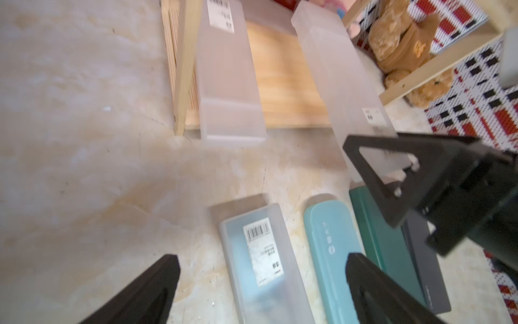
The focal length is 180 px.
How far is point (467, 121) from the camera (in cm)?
57.1
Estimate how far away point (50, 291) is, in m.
0.134
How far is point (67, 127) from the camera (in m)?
0.170
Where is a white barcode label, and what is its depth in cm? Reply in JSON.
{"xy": [265, 258], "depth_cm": 18.8}
